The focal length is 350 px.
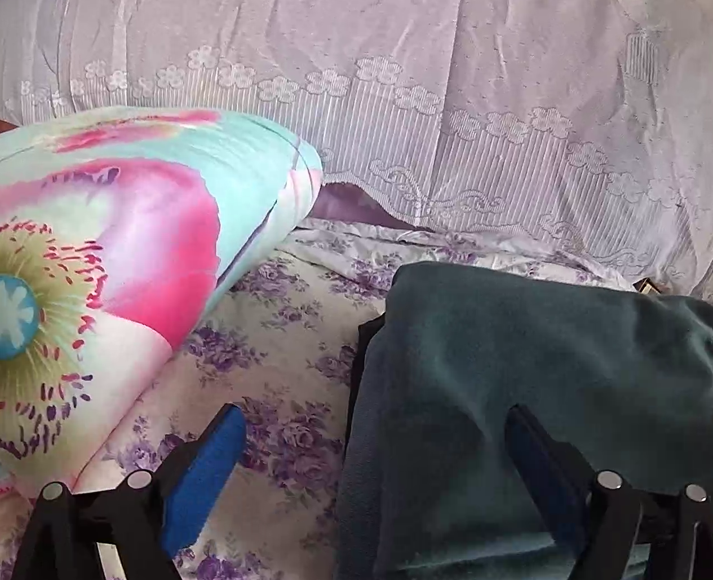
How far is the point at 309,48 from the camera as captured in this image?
338 mm

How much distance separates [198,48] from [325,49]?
0.563 feet

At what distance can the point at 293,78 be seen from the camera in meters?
0.359

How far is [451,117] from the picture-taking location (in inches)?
14.32

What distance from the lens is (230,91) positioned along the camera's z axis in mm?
368

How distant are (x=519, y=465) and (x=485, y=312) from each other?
0.084 metres

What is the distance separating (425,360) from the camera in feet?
0.440

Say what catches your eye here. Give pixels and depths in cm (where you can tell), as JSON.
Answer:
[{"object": "bed", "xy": [276, 352], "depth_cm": 24.4}, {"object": "rolled flowered quilt", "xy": [73, 283]}, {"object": "white lace curtain", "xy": [433, 87]}]

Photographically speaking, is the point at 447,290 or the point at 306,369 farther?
the point at 306,369

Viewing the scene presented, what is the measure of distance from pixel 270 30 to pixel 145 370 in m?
0.399

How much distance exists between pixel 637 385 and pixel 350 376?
7.35 inches

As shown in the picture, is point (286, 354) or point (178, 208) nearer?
point (178, 208)

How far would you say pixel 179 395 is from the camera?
0.182m

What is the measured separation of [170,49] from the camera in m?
0.334

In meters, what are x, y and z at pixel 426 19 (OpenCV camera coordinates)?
(0.075, -0.319, 0.308)

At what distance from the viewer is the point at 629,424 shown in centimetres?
10.1

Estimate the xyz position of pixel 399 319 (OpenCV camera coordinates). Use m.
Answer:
(0.020, 0.014, 0.161)

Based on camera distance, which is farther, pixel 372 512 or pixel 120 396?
pixel 120 396
